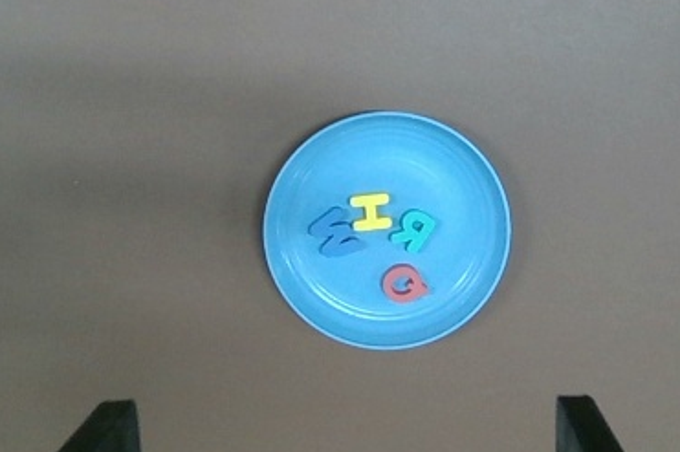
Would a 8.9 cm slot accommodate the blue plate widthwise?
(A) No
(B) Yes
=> (A)
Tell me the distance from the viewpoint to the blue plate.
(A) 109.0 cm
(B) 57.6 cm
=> (B)
